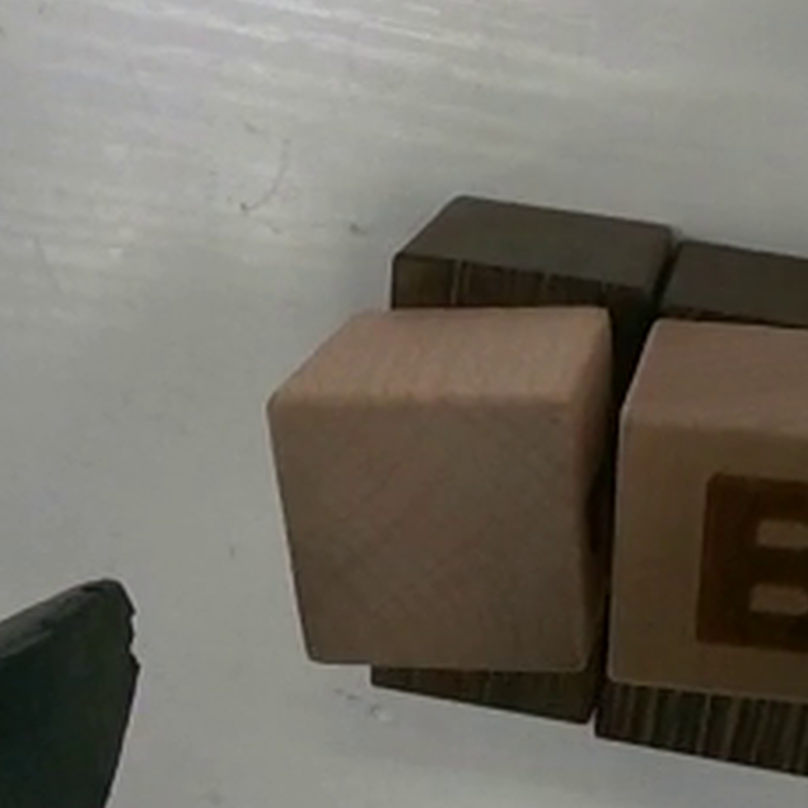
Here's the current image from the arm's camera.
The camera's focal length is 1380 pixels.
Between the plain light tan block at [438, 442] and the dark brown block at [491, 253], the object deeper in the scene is the dark brown block.
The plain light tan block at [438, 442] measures 31 millimeters across.
